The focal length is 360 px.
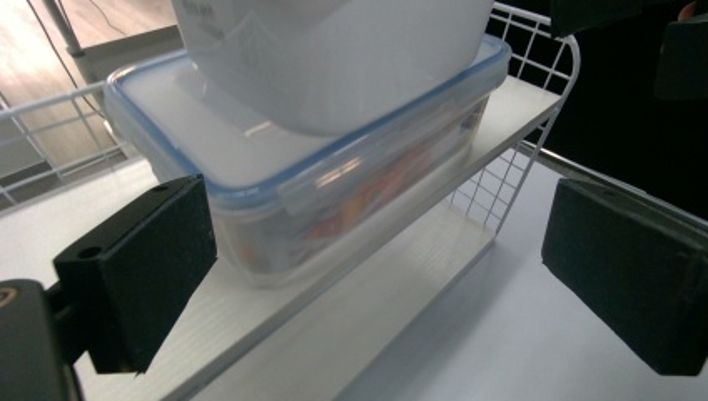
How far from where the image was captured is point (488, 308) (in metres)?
0.39

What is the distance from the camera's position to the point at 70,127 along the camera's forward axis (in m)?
1.61

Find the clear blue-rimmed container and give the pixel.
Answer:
(334, 179)

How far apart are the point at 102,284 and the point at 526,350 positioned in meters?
0.39

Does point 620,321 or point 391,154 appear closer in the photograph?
point 620,321

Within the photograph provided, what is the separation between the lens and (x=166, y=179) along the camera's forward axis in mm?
146

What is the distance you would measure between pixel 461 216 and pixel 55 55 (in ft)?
8.46

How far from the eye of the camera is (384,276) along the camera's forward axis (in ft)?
1.29

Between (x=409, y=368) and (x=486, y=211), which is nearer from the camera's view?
(x=409, y=368)

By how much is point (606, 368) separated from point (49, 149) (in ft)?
6.40

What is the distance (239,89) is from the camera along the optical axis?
15.1 cm

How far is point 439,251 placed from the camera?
0.42 metres

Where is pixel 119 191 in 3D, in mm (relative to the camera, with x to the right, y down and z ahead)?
(-139, -6, 214)

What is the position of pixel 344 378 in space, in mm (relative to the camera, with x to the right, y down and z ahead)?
(-8, 157, 320)

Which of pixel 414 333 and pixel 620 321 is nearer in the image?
pixel 620 321

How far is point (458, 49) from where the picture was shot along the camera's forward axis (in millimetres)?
173

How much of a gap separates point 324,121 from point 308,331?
10.30 inches

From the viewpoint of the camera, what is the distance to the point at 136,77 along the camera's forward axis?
0.570 ft
